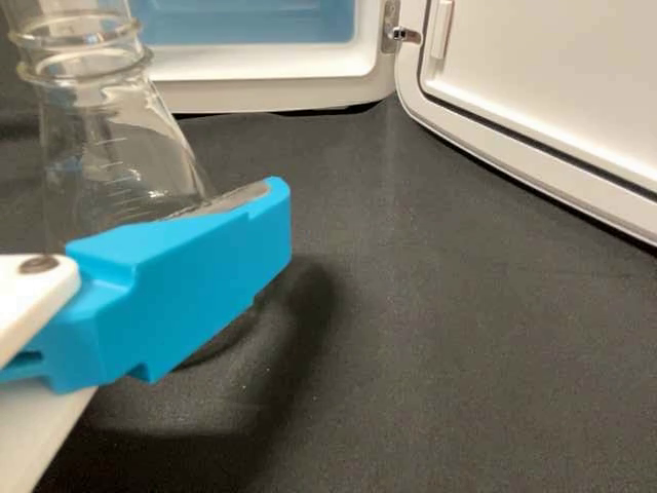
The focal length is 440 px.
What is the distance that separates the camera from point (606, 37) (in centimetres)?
21.5

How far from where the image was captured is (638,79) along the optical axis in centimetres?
20.9

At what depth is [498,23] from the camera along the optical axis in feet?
0.855

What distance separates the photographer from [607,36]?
21.4 cm

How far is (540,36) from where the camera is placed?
0.242 metres

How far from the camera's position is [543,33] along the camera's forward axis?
9.46 inches

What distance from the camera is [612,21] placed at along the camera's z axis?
0.210 m

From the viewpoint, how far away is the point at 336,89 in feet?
1.144
